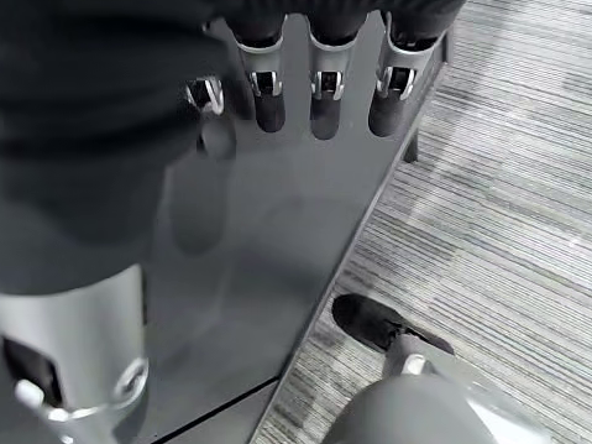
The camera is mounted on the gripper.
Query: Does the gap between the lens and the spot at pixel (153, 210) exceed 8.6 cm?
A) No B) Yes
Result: A
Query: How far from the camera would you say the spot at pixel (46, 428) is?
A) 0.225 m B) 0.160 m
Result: B
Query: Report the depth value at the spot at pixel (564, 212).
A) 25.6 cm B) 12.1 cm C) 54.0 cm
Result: C
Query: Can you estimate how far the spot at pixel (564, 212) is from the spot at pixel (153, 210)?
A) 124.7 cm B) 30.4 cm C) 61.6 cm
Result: C
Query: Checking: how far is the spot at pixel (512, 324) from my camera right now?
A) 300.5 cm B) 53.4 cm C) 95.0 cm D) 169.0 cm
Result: B
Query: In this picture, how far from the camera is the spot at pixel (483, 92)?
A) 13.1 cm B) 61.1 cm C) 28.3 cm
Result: B
